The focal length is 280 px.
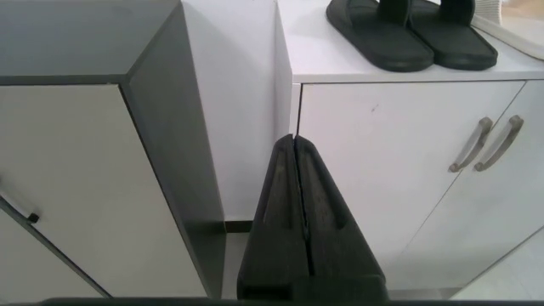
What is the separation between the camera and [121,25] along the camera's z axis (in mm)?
372

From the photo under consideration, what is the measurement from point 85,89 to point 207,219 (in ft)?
1.427

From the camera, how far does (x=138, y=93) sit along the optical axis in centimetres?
31.0

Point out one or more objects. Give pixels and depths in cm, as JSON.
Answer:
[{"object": "dark cabinet", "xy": [161, 153], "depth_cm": 38.8}]

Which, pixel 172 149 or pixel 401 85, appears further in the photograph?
pixel 172 149

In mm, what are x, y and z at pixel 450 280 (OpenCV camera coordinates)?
(464, 320, 714)

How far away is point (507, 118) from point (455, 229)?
276 mm

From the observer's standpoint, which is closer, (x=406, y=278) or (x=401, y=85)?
(x=401, y=85)

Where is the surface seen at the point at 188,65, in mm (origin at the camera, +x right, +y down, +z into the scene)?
(-151, -167, 507)

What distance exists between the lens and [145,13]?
1.334ft

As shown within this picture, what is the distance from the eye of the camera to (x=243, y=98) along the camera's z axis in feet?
1.970

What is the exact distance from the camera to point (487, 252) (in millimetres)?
602

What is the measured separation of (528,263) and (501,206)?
217mm

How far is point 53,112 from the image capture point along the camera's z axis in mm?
305

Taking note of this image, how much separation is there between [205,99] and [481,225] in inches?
23.54

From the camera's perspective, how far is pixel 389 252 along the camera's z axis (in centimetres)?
57.0

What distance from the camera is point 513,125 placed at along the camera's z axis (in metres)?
0.313

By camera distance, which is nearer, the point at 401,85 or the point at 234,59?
the point at 401,85
